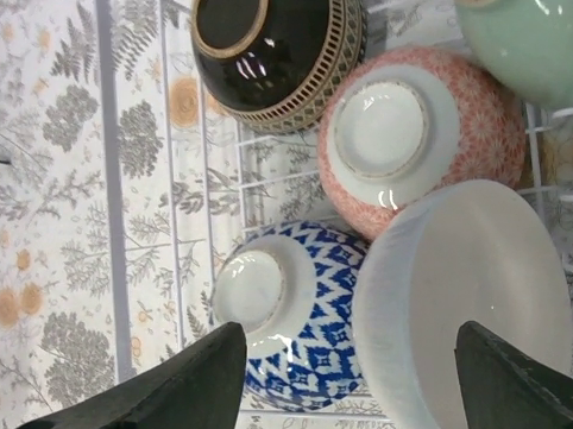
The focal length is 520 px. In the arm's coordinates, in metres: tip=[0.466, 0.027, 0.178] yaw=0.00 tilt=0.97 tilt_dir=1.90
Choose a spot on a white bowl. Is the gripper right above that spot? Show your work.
White bowl: at (461, 264)
Spot straight below the gripper: (393, 321)
Offset right in the image ≈ 0.018 m
Offset up in the image ≈ 0.020 m
Image right, in the arm's axes = (cos(yaw), sin(yaw)) = (cos(0.00), sin(0.00)) = (1.000, 0.000)
Image up, in the arm's axes = (-sin(yaw), cos(yaw)) = (0.000, 1.000)
Move = offset right × image right + offset up × image up = 0.018 × (1.000, 0.000) + 0.020 × (0.000, 1.000) = (0.018, 0.020) m
Goal = tip + move = (0.466, 0.027) + (0.018, 0.020) = (0.484, 0.047) m
Distance to move = √(0.018² + 0.020²) = 0.027 m
Lined up (within 0.02 m)? 0.027 ≥ 0.02, so no
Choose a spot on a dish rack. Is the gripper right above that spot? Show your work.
Dish rack: at (546, 196)
Spot straight below the gripper: (393, 321)
Offset right in the image ≈ 0.039 m
Offset up in the image ≈ 0.060 m
Image right, in the arm's axes = (cos(yaw), sin(yaw)) = (cos(0.00), sin(0.00)) = (1.000, 0.000)
Image up, in the arm's axes = (-sin(yaw), cos(yaw)) = (0.000, 1.000)
Move = offset right × image right + offset up × image up = 0.039 × (1.000, 0.000) + 0.060 × (0.000, 1.000) = (0.039, 0.060) m
Goal = tip + move = (0.466, 0.027) + (0.039, 0.060) = (0.505, 0.087) m
Distance to move = √(0.039² + 0.060²) = 0.072 m
Lined up (within 0.02 m)? 0.072 ≥ 0.02, so no
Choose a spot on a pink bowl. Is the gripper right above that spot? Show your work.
Pink bowl: at (423, 131)
Spot straight below the gripper: (393, 321)
Offset right in the image ≈ -0.005 m (measured parallel to the ground, though from here the point appears right of the landing spot)
Offset up in the image ≈ 0.081 m
Image right, in the arm's axes = (cos(yaw), sin(yaw)) = (cos(0.00), sin(0.00)) = (1.000, 0.000)
Image up, in the arm's axes = (-sin(yaw), cos(yaw)) = (0.000, 1.000)
Move = offset right × image right + offset up × image up = -0.005 × (1.000, 0.000) + 0.081 × (0.000, 1.000) = (-0.005, 0.081) m
Goal = tip + move = (0.466, 0.027) + (-0.005, 0.081) = (0.461, 0.108) m
Distance to move = √((-0.005)² + 0.081²) = 0.081 m
Lined up (within 0.02 m)? 0.081 ≥ 0.02, so no
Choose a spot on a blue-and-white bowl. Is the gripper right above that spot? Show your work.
Blue-and-white bowl: at (290, 273)
Spot straight below the gripper: (393, 321)
Offset right in the image ≈ -0.078 m
Offset up in the image ≈ 0.017 m
Image right, in the arm's axes = (cos(yaw), sin(yaw)) = (cos(0.00), sin(0.00)) = (1.000, 0.000)
Image up, in the arm's axes = (-sin(yaw), cos(yaw)) = (0.000, 1.000)
Move = offset right × image right + offset up × image up = -0.078 × (1.000, 0.000) + 0.017 × (0.000, 1.000) = (-0.078, 0.017) m
Goal = tip + move = (0.466, 0.027) + (-0.078, 0.017) = (0.388, 0.044) m
Distance to move = √((-0.078)² + 0.017²) = 0.080 m
Lined up (within 0.02 m)? 0.080 ≥ 0.02, so no
